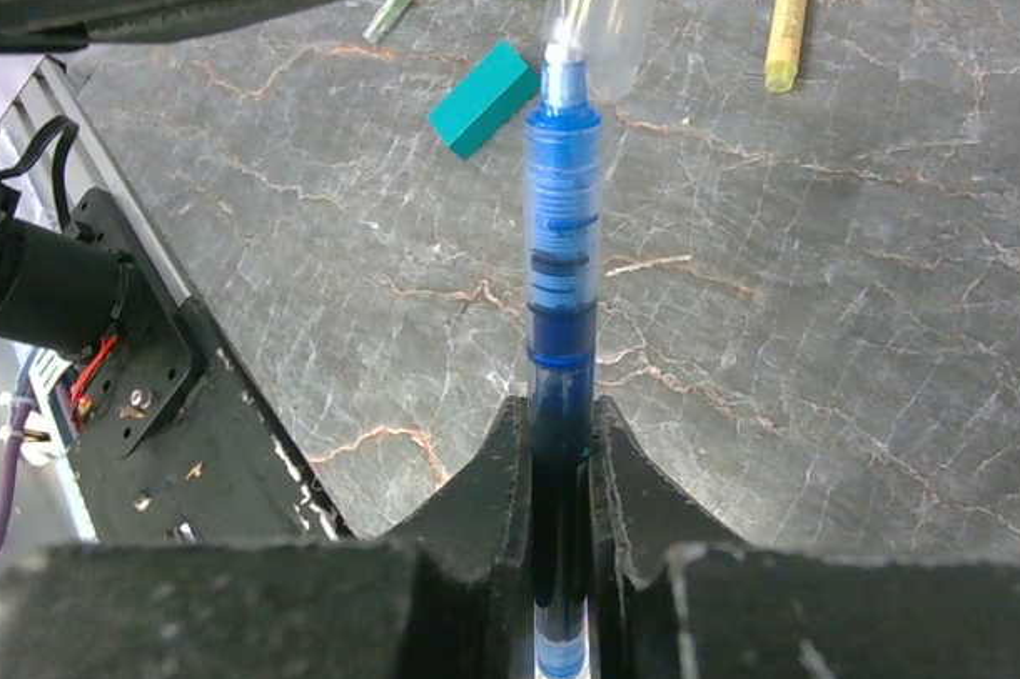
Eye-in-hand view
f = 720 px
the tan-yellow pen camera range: 0.255 m
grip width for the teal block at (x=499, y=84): 0.027 m
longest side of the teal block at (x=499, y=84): 0.048 m
